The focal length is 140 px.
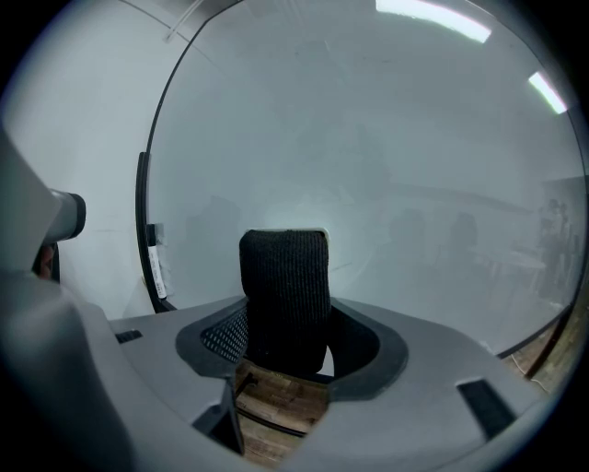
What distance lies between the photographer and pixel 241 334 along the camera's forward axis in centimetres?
8.4

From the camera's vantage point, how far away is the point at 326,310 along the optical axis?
8.6 centimetres

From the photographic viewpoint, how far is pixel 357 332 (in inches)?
2.57

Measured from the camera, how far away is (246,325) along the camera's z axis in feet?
0.30

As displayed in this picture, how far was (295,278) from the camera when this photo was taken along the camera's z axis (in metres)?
0.08

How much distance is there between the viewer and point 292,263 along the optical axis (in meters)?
0.08

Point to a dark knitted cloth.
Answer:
(282, 296)

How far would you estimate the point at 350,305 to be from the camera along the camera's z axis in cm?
8.9

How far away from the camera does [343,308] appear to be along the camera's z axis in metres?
0.09
